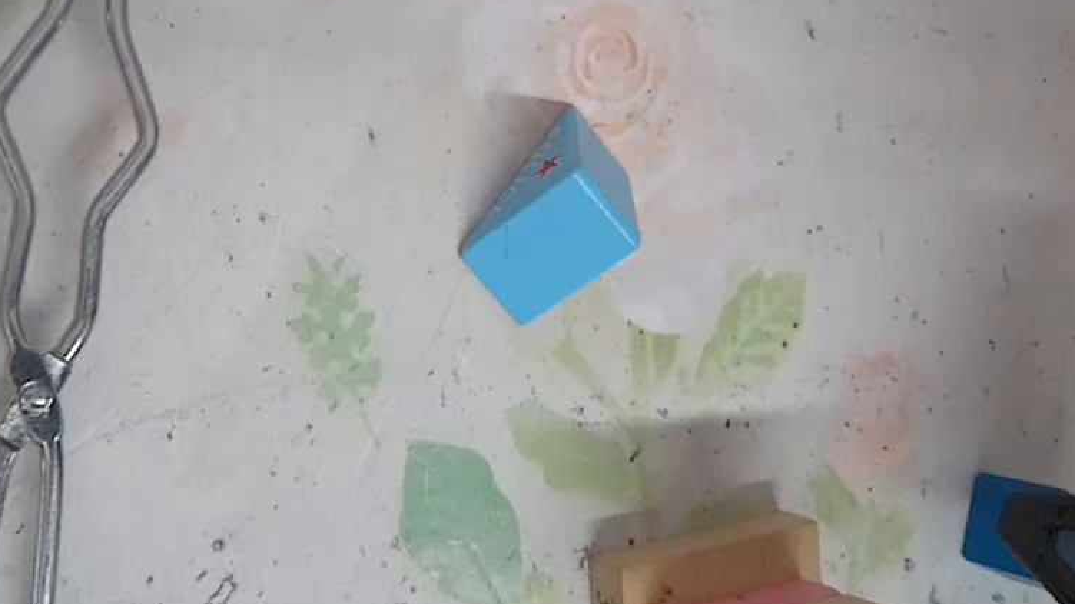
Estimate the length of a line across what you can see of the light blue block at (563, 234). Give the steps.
Actual size ≈ 3.2 cm
Edge pixels: (514, 180), (601, 276)
Size in pixels = √((601 - 514)² + (276 - 180)²) = 130 px
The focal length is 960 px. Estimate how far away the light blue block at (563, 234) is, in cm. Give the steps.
Distance from the camera = focal length × actual size / size in pixels = 960 × 3.2 / 130 = 23.6 cm
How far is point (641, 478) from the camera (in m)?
0.28
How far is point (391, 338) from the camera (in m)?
0.25
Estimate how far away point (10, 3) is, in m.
0.21
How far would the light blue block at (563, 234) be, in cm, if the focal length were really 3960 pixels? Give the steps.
Distance from the camera = focal length × actual size / size in pixels = 3960 × 3.2 / 130 = 97.5 cm
